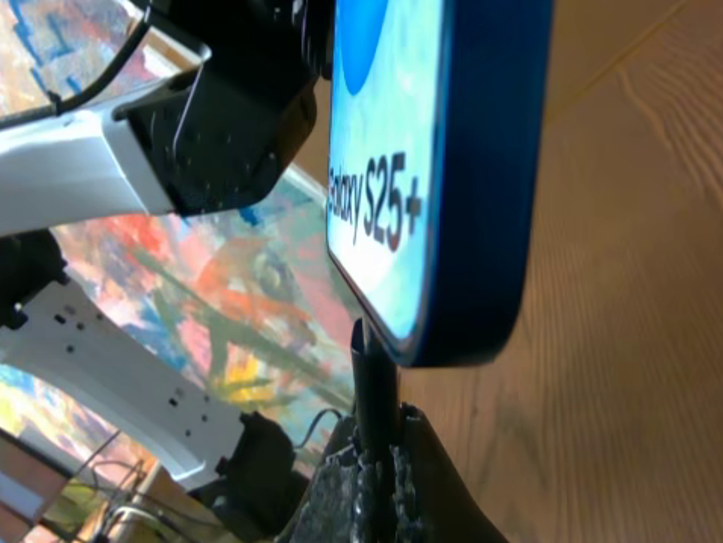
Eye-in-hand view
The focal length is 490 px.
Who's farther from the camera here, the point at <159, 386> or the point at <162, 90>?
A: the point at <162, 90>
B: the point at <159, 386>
B

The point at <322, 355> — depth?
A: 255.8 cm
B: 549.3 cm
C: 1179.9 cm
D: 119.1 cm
D

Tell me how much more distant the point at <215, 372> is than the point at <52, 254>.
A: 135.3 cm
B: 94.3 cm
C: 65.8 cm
B

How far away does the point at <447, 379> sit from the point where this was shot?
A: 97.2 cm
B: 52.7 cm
B

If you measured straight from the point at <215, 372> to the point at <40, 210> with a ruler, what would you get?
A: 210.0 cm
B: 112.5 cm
B

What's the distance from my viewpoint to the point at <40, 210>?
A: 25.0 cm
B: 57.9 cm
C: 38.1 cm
A

